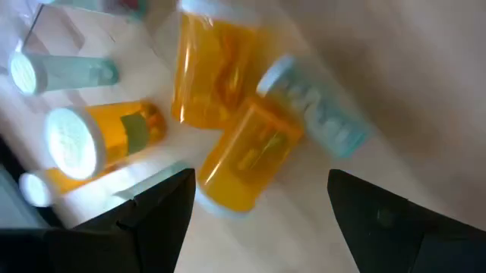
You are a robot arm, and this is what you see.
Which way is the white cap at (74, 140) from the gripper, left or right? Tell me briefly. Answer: Left for the white cap at (74, 140).
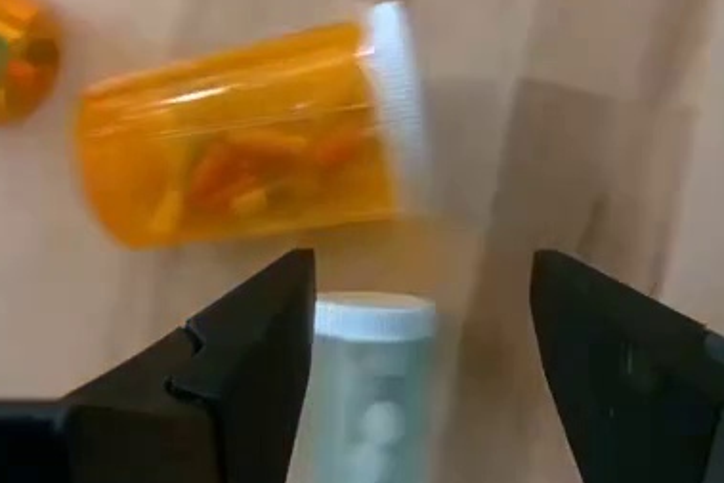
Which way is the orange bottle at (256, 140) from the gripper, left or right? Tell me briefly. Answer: Left for the orange bottle at (256, 140).
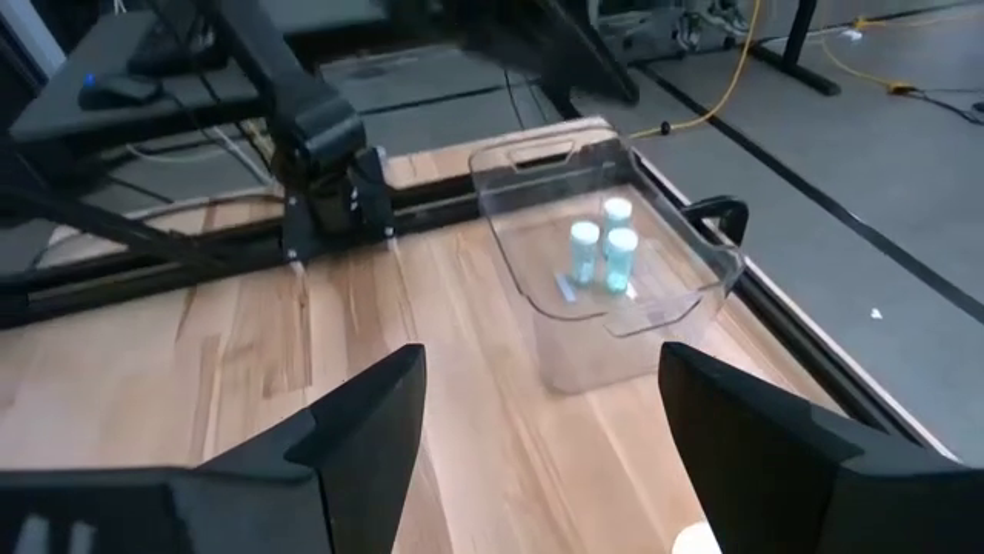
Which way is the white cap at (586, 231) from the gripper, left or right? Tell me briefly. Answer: Right for the white cap at (586, 231).
